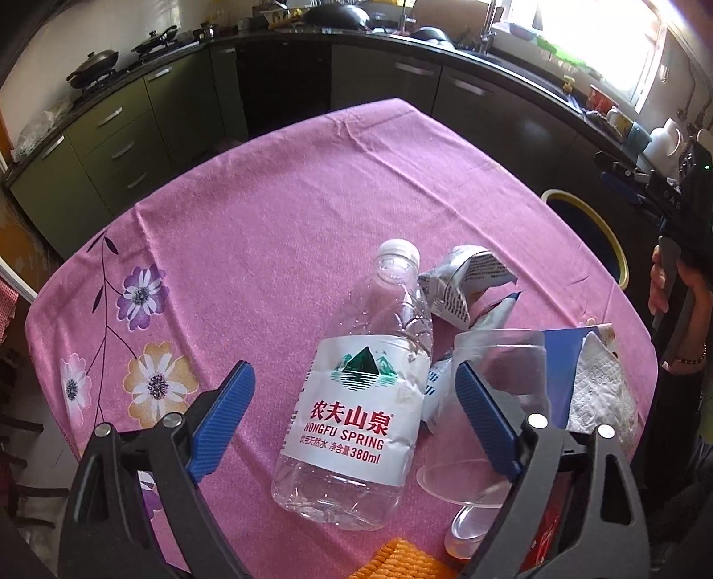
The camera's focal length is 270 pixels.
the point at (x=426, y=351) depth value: 13.4 centimetres.
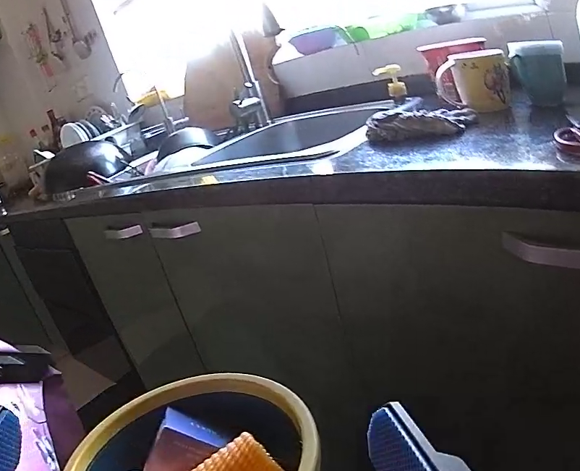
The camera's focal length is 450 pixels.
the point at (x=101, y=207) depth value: 91.5 centimetres.
